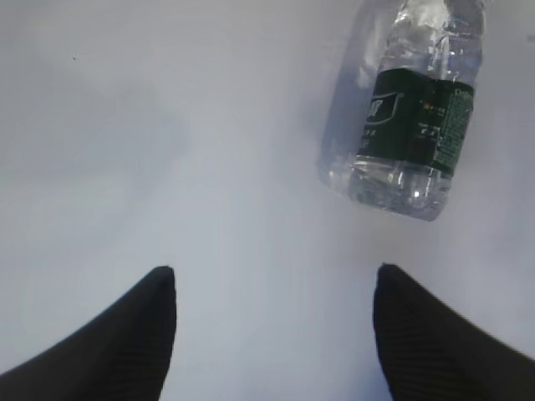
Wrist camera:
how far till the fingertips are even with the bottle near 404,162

13 centimeters

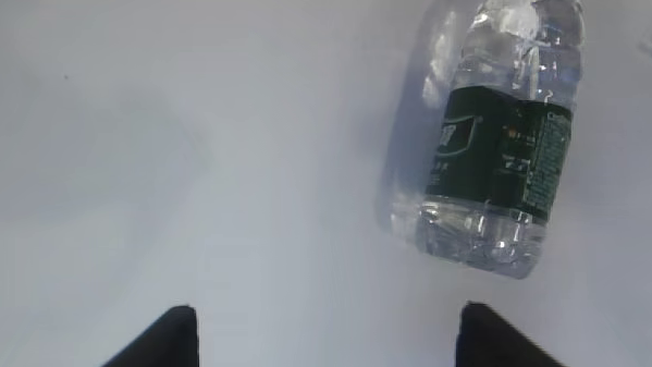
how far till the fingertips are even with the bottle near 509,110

14 centimeters

